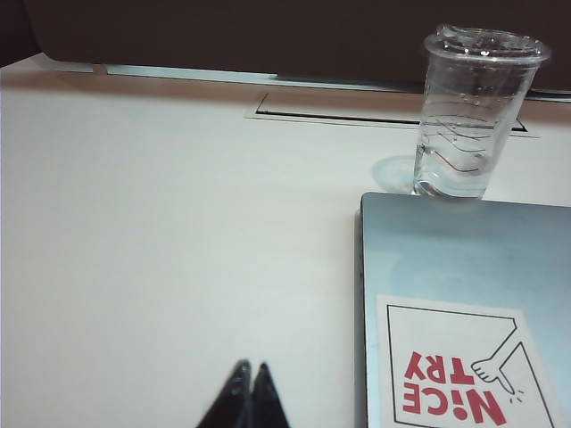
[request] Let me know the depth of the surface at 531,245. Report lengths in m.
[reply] Maybe 0.311 meters.
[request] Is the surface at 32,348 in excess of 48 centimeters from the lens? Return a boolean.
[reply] False
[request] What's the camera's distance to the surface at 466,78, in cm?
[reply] Around 31.0 centimeters.
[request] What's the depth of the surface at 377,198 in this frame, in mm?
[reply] The surface at 377,198 sits about 367 millimeters away.
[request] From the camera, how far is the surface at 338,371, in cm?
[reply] The camera is 24.0 centimeters from the surface at 338,371.
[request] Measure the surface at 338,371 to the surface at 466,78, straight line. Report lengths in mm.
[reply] I'd say 233 millimeters.
